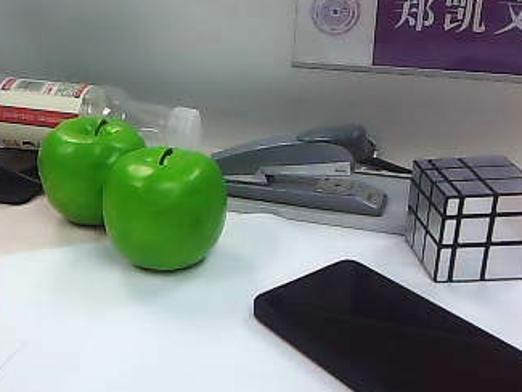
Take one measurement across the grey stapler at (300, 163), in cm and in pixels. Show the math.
Actual size ~ 5.3 cm
Opposite edges: (300, 134), (300, 206)
Size in the image = 206 - 134 = 72 px
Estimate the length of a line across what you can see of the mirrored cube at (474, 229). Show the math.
Actual size ~ 7.7 cm
Opposite edges: (474, 158), (474, 280)
Size in the image = 280 - 158 = 122 px
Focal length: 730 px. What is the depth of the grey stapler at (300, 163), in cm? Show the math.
Distance = focal length * actual size / size in the image = 730 * 5.3 / 72 = 53.7 cm
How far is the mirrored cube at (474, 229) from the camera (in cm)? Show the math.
Distance = focal length * actual size / size in the image = 730 * 7.7 / 122 = 46.1 cm
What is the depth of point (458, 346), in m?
0.368
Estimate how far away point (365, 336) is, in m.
0.379
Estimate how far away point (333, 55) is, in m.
0.570
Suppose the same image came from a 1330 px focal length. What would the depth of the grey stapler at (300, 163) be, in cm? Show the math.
Distance = focal length * actual size / size in the image = 1330 * 5.3 / 72 = 97.9 cm
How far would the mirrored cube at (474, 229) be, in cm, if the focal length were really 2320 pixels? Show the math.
Distance = focal length * actual size / size in the image = 2320 * 7.7 / 122 = 146.4 cm
